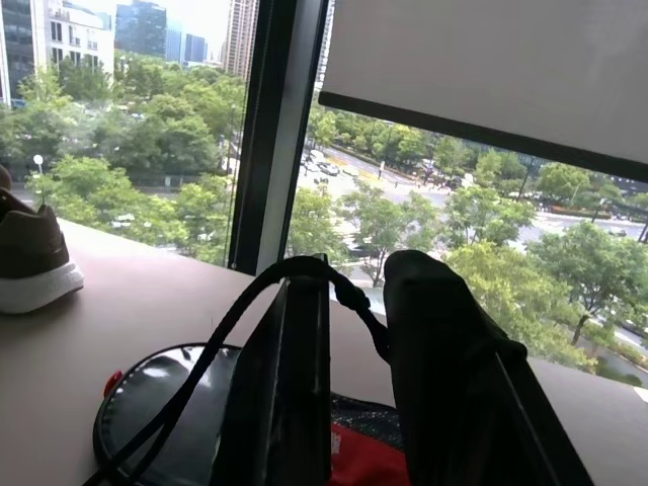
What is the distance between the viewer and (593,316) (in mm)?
857

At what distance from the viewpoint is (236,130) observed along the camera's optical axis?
81.9cm

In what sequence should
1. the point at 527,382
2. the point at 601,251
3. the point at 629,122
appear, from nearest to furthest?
the point at 527,382 → the point at 629,122 → the point at 601,251

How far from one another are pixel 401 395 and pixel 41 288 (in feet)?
1.639

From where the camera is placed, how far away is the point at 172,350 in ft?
1.420

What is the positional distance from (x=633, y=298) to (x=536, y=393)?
0.971 m

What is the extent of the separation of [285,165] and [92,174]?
1.611 ft

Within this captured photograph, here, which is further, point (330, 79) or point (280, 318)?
point (330, 79)

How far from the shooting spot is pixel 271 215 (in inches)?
36.75

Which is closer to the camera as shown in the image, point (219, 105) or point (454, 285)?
point (454, 285)

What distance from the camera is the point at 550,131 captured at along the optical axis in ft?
1.878

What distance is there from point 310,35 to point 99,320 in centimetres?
54.6

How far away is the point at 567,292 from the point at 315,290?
0.932m

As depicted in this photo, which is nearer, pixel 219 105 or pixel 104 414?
pixel 104 414

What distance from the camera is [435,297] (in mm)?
72

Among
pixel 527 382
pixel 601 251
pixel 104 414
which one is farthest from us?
pixel 601 251

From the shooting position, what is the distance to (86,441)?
32.6cm

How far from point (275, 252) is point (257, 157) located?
23.9cm

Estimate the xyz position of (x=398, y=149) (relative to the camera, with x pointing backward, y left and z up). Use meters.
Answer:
(-0.791, -0.153, 0.187)

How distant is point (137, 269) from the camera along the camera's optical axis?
628 millimetres

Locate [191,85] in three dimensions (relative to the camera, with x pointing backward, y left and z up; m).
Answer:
(-0.803, 0.255, 0.318)

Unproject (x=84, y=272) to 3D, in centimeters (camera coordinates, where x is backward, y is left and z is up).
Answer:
(-57.4, 33.5, -4.0)

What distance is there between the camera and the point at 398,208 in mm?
858
